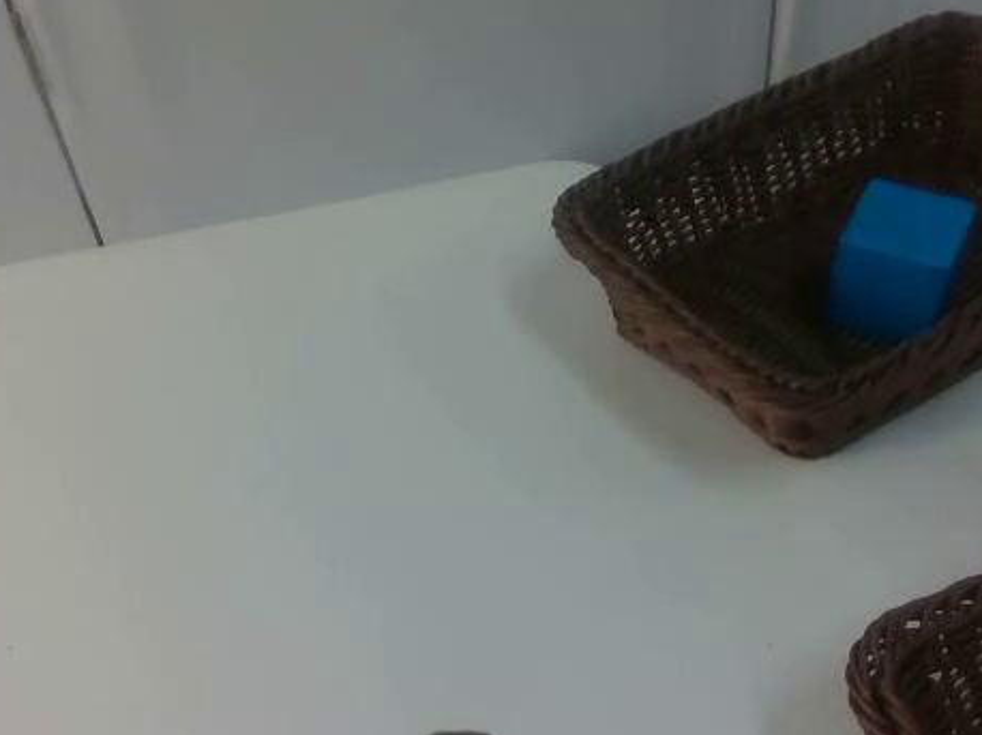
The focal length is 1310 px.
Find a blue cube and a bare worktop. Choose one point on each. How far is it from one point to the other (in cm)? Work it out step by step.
Blue cube: at (901, 256), depth ≈ 58.4 cm
Bare worktop: at (232, 521), depth ≈ 59.9 cm
Difference across the image ≈ 32.2 cm
Depth difference = 59.9 - 58.4 = 1.5 cm
Total distance = √(difference across the image² + depth difference²) = √(32.2² + 1.5²) = 32.2 cm
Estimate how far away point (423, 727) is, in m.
0.516
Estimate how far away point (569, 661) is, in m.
0.532
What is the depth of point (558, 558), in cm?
56.9
